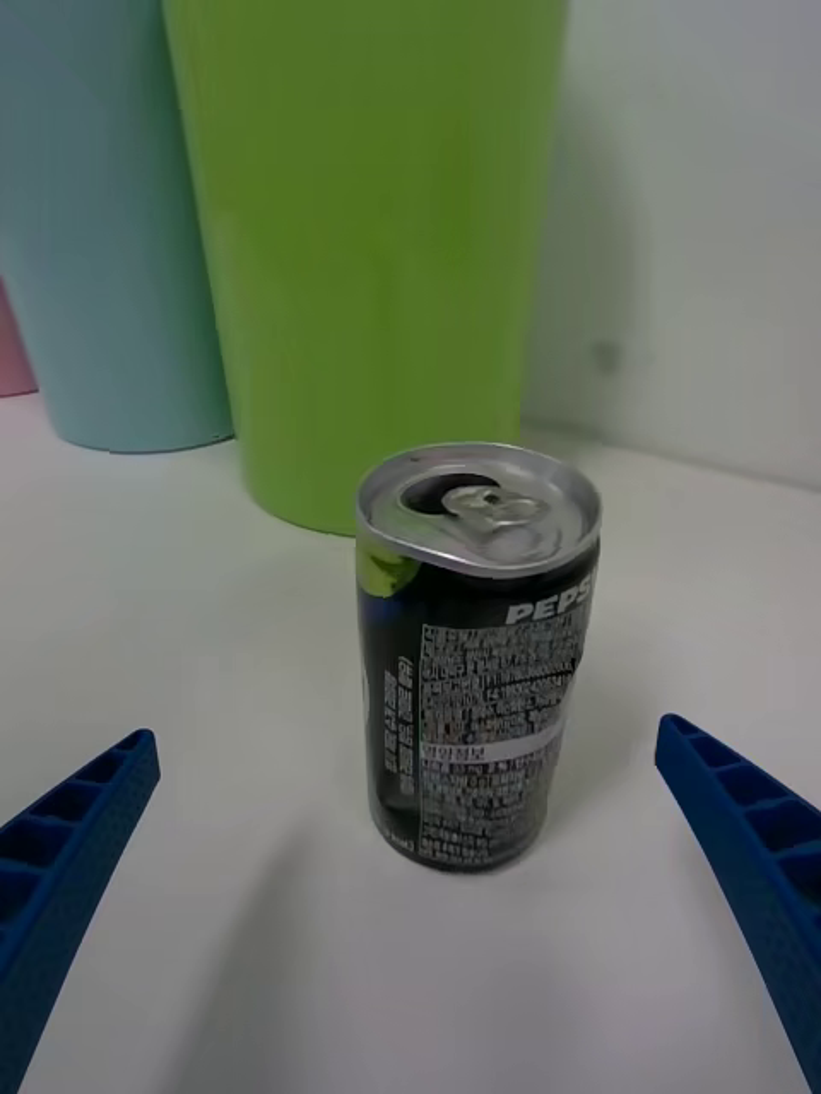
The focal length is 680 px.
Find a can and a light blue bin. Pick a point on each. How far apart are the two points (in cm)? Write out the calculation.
Can: pixel (474, 599), depth ≈ 12.7 cm
Light blue bin: pixel (101, 257), depth ≈ 32.9 cm
Difference in the image plane ≈ 22.4 cm
Depth difference = 32.9 - 12.7 = 20.2 cm
Straight-line distance = √(difference in the image plane² + depth difference²) = √(22.4² + 20.2²) = 30.2 cm
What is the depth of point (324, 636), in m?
0.260
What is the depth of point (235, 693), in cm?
23.5
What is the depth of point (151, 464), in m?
0.383
